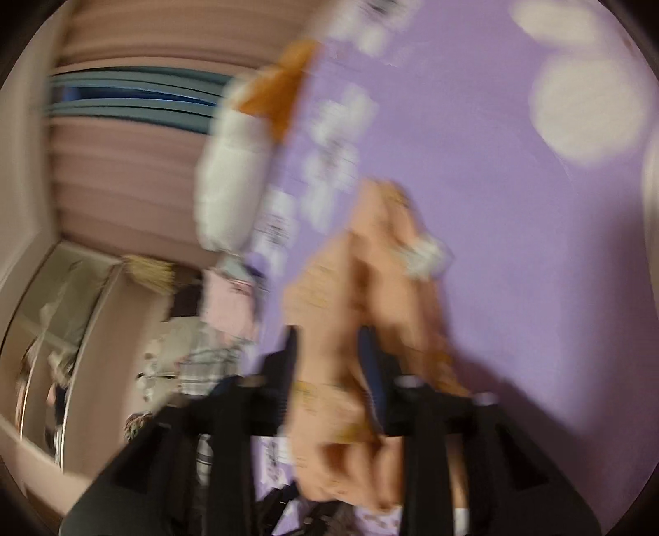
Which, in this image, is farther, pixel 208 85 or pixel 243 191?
pixel 208 85

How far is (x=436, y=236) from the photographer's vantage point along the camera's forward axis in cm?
13.7

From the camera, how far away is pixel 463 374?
3.82 inches

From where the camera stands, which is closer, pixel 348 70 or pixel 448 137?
pixel 448 137

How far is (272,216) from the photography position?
620mm

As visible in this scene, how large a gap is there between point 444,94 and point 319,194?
278mm

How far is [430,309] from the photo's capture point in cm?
12.2

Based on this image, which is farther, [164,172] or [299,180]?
[164,172]

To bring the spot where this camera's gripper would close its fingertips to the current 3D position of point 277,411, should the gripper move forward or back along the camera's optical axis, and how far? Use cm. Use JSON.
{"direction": "back", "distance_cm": 5.7}

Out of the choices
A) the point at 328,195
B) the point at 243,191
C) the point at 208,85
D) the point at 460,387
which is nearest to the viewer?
the point at 460,387

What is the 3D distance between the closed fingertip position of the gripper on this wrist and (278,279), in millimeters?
452

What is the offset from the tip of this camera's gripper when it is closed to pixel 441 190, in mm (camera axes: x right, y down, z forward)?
(67, -85, 10)

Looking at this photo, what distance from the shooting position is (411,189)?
17.0 cm

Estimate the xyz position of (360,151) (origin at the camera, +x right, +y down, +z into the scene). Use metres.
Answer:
(0.036, -0.142, 0.278)

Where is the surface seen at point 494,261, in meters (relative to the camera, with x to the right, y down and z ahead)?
(0.074, -0.004, 0.096)

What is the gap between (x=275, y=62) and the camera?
0.888 metres

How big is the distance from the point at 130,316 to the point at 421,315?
2.106m

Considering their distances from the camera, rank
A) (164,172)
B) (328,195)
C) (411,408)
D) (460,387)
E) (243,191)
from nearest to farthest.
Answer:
1. (411,408)
2. (460,387)
3. (328,195)
4. (243,191)
5. (164,172)

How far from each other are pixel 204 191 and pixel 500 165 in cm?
67.6

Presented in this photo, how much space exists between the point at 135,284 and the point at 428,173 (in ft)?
7.318

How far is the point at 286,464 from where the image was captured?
0.266 metres

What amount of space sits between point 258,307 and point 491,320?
0.685 meters

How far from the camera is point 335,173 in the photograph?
0.350 m

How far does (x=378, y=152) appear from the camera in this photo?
23.3cm

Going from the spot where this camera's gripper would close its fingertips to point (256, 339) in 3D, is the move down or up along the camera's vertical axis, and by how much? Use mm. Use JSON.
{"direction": "down", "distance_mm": 163}

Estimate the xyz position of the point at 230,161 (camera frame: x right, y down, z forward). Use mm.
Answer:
(-234, -253, 523)

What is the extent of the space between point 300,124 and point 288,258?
0.286 m
